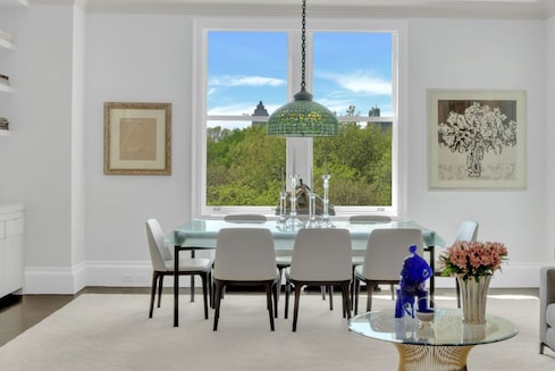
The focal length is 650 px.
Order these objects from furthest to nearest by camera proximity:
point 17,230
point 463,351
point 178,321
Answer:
point 17,230 > point 178,321 > point 463,351

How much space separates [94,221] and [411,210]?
10.6 ft

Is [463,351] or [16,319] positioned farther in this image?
[16,319]

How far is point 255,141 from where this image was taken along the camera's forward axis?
680 centimetres

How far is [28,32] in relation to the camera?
629 cm

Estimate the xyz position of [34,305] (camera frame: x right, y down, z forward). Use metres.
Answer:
(-2.10, 1.04, 5.77)

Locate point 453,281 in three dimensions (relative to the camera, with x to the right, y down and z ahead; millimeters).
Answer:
(1837, 1007, 6763)

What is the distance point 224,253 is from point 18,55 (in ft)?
10.1

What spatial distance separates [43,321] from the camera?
515 centimetres

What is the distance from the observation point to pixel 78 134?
6.51 meters

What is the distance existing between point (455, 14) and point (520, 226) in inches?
89.9

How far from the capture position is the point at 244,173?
22.3ft

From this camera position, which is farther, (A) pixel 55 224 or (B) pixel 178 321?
(A) pixel 55 224

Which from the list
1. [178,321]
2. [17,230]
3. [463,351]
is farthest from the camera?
[17,230]

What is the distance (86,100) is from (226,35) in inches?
61.7

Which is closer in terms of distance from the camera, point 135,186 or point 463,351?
point 463,351

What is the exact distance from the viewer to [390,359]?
4107 millimetres

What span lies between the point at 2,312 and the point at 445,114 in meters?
4.50

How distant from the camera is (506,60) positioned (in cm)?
660

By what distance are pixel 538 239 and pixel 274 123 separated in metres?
3.26

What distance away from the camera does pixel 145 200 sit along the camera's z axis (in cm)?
669

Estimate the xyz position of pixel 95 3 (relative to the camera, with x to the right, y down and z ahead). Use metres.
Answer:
(-1.82, -1.82, 6.56)

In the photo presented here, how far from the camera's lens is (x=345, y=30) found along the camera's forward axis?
665cm
